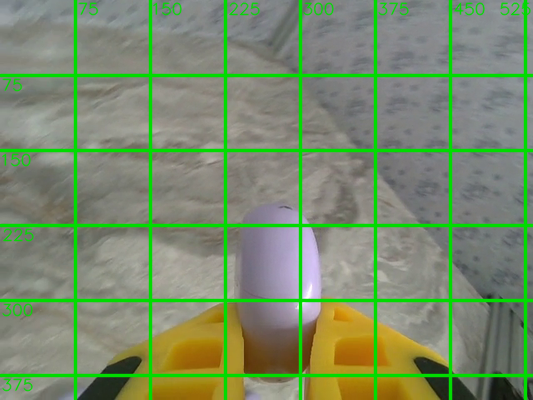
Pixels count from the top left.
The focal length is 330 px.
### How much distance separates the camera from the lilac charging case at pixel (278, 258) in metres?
0.08 meters

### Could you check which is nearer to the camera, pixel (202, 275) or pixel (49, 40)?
Pixel (202, 275)

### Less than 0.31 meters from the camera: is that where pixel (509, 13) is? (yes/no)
No

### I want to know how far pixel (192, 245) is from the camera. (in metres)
0.33 meters

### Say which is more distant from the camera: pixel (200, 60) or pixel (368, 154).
Pixel (368, 154)

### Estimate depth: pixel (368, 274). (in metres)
0.46 meters

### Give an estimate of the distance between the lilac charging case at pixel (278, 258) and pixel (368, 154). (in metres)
0.70 meters

